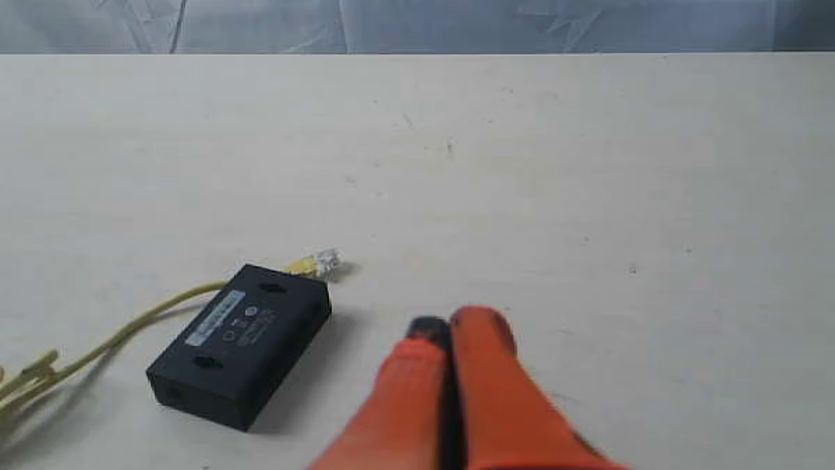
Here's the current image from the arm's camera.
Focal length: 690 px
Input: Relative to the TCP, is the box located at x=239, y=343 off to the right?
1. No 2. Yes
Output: 1
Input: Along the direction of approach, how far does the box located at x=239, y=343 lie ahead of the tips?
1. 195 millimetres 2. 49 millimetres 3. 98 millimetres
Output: 1
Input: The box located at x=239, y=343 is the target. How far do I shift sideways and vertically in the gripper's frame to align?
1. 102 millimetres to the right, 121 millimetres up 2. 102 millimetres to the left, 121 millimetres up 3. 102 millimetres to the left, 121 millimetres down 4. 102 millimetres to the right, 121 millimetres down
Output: 3
